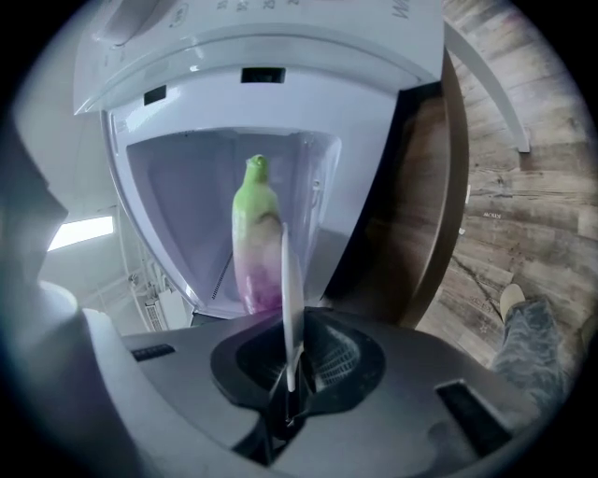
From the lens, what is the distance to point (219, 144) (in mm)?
224

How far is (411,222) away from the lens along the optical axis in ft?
0.248

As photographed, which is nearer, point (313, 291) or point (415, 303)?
point (415, 303)

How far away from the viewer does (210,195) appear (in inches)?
9.43

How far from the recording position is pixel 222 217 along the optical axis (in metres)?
0.302

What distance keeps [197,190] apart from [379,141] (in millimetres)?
247

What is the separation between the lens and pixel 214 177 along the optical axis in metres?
0.243

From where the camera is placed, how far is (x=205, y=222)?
22.9 centimetres

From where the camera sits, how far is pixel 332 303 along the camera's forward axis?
0.184m

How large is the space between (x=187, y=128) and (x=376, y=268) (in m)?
0.175

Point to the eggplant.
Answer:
(254, 237)

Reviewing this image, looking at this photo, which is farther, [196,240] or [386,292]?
[196,240]

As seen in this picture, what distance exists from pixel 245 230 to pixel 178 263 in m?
0.143

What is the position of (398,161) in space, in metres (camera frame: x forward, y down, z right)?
(0.084, -0.055, 0.073)

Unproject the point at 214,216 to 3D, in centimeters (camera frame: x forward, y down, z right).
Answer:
(26.3, -4.1, -17.5)

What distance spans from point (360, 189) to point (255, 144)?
0.299 m

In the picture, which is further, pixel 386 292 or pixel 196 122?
pixel 386 292

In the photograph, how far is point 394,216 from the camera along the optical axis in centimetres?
9.1

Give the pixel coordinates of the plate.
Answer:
[290, 289]
